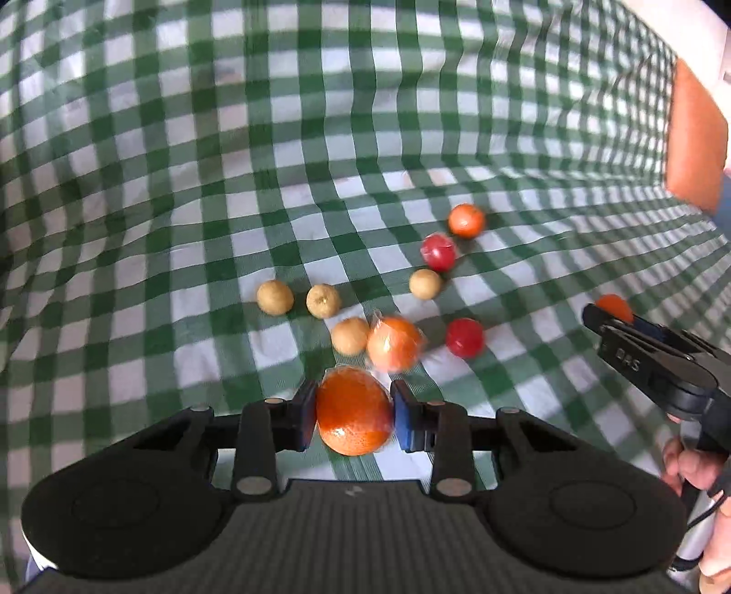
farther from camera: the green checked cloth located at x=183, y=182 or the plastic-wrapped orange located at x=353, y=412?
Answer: The more distant is the green checked cloth.
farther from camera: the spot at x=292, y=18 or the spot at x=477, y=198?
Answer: The more distant is the spot at x=477, y=198.
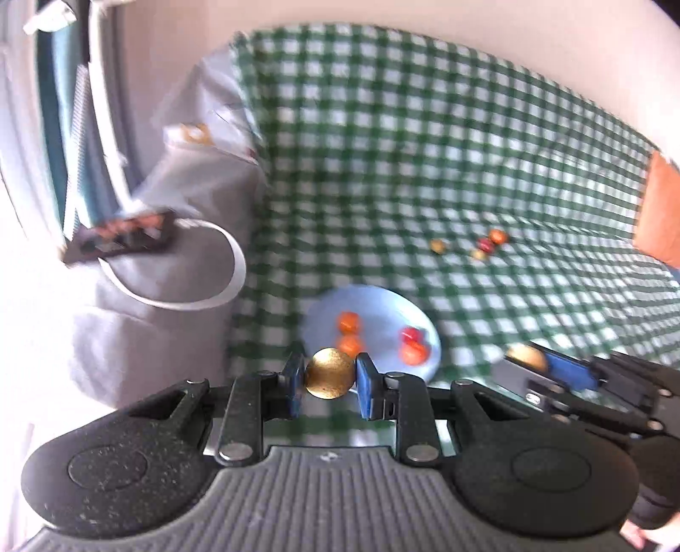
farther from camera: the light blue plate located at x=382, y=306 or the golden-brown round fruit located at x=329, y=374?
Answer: The more distant is the light blue plate.
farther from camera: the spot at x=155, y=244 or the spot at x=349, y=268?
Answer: The more distant is the spot at x=349, y=268.
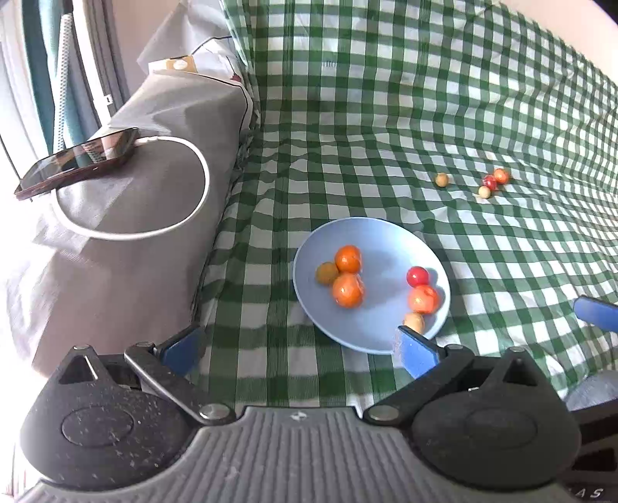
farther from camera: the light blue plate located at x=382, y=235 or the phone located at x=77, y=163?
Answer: The more distant is the light blue plate.
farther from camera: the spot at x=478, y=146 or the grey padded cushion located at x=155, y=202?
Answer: The more distant is the spot at x=478, y=146.
